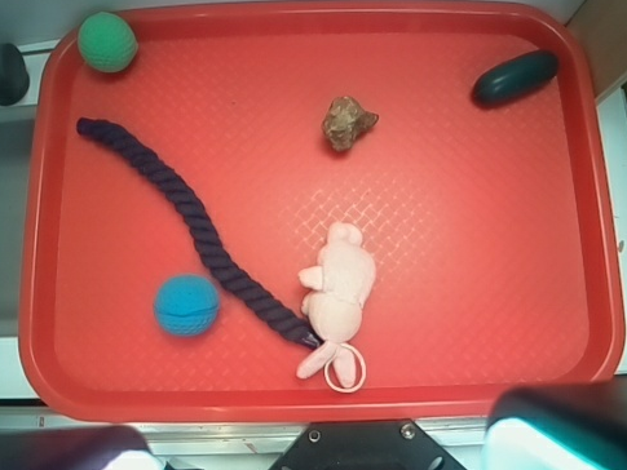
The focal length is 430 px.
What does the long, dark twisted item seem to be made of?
It seems to be made of twisted rope or fabric cord.

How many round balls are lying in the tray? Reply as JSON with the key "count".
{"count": 2}

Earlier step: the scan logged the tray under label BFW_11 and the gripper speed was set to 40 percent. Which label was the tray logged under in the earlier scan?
The tray was logged under the label BFW_11.

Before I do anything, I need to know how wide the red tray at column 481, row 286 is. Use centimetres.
About 40.9 centimetres.

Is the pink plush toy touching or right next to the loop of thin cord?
Yes, it is.

